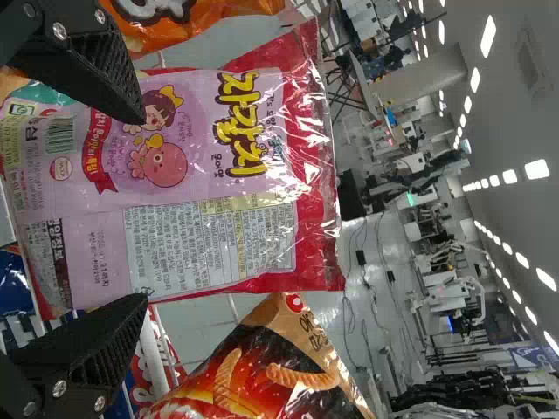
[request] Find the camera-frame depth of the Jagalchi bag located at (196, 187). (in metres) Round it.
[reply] The depth is 0.21 m.
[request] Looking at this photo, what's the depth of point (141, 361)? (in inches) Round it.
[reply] I'd estimate 12 in.
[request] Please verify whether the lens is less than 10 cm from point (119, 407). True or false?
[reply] false
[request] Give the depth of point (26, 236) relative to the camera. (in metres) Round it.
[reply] Depth: 0.21 m.
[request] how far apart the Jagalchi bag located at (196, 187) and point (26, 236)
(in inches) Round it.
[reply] Around 4 in, point to point.
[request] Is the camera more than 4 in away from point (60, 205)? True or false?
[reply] true
